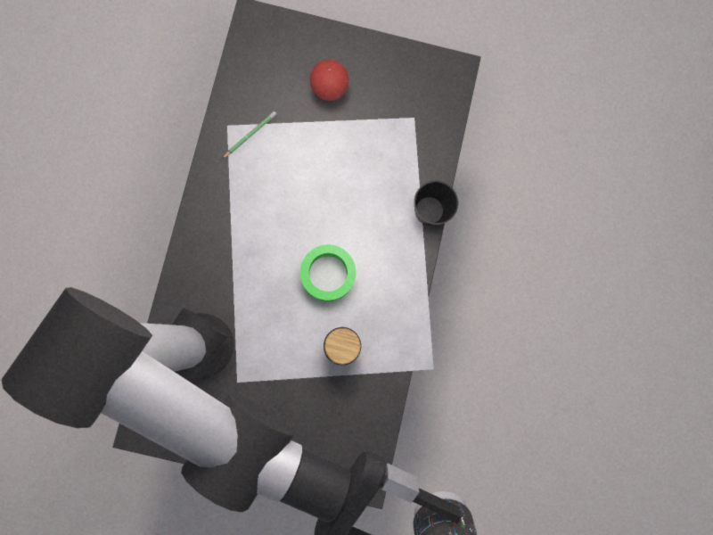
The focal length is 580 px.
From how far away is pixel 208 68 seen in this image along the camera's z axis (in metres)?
1.853

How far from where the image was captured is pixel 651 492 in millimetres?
1770

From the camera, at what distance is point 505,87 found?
6.223 feet

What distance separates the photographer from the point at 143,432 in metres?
0.624

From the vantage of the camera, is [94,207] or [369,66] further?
[94,207]

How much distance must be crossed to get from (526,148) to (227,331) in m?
1.214

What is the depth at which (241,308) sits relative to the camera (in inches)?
45.78

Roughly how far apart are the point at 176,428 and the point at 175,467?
1.208m

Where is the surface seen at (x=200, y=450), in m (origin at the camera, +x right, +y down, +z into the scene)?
(-0.176, 0.208, 0.654)

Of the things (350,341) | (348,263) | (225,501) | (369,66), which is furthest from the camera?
(369,66)

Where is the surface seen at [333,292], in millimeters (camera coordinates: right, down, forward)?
(-44, 50, 1128)

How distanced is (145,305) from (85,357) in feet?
4.176

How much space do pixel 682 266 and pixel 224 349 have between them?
151.0 cm

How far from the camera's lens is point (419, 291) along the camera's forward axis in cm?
118.5

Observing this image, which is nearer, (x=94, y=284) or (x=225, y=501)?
(x=225, y=501)

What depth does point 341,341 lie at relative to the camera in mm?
1043

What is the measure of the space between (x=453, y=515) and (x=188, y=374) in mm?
509

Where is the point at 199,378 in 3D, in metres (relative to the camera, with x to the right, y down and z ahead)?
(-0.282, 0.199, 1.034)

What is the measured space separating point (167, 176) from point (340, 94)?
0.845 m

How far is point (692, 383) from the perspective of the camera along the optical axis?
5.957ft

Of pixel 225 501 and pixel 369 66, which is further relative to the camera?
pixel 369 66

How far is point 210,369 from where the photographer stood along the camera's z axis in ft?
3.648

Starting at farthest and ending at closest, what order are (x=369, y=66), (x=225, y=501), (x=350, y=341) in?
1. (x=369, y=66)
2. (x=350, y=341)
3. (x=225, y=501)
